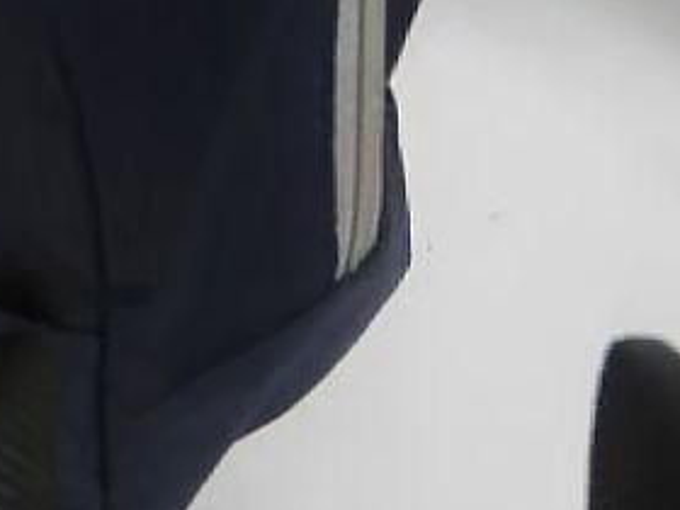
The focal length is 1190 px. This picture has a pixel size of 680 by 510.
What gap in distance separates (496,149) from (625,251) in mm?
50

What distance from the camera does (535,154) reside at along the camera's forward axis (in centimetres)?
38.0

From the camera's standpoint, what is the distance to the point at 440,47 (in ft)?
1.274

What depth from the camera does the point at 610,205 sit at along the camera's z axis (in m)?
0.378

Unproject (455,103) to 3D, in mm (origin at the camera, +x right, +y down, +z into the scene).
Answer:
(37, -48, 379)

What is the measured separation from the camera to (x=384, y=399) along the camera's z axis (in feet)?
1.078

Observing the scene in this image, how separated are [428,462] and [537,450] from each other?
0.032 meters

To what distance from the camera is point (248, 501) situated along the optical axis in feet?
1.007

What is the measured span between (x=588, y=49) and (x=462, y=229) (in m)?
0.091

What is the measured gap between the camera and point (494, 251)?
0.359 m

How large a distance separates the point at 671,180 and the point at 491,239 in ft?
0.231

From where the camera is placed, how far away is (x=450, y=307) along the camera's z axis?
13.65 inches

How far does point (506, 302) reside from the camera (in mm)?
353

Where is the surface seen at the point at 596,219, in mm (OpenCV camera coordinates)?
(80, -11, 374)

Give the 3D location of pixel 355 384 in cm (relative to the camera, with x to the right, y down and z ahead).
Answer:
(0.4, 3.5, 32.8)

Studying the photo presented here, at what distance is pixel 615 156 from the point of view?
38.8 centimetres
